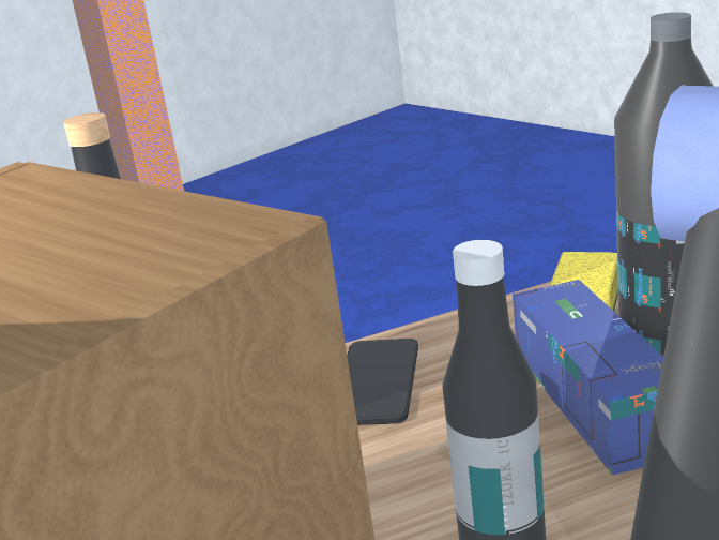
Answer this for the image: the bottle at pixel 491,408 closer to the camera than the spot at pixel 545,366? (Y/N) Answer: Y.
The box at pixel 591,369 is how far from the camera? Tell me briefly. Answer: About 76.9 cm.
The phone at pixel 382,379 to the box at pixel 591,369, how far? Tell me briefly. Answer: Estimated: 21.4 cm.
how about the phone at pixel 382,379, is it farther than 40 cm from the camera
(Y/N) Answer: Y.
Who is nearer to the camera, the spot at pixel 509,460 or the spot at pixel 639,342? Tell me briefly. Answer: the spot at pixel 509,460
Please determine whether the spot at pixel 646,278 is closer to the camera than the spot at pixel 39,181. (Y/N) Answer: N.
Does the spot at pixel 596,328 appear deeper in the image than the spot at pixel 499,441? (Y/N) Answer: Y.
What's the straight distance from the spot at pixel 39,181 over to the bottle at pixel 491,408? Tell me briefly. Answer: Roughly 29.7 cm.
